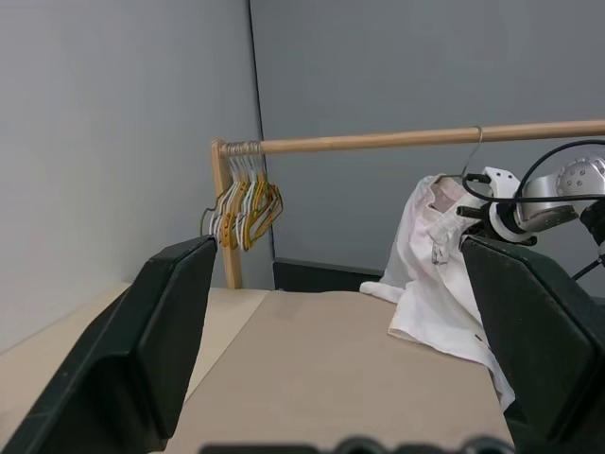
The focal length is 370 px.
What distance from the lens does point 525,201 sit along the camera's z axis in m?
0.418

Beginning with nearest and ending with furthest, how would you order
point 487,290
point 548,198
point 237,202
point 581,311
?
point 581,311
point 487,290
point 548,198
point 237,202

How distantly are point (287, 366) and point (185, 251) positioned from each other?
481 mm

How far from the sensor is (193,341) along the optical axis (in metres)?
0.086

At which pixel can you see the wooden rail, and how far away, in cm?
(379, 141), 65.1 cm

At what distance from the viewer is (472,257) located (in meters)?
0.102

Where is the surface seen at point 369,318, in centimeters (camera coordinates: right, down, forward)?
(11.8, 15.8, 64.5)

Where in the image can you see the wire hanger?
(479, 142)

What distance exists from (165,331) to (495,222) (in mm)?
493

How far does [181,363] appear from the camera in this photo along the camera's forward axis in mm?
78

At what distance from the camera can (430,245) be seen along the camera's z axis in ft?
2.044

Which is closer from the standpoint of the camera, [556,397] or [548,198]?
[556,397]

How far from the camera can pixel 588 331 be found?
6.0 centimetres

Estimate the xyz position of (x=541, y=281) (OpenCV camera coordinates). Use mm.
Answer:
(47, 11, 71)

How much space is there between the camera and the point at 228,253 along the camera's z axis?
30.87 inches

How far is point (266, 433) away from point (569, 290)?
0.410 metres

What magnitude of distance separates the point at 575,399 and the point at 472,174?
51.3 cm

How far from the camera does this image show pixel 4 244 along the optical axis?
592 millimetres

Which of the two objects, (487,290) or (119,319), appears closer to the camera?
(119,319)
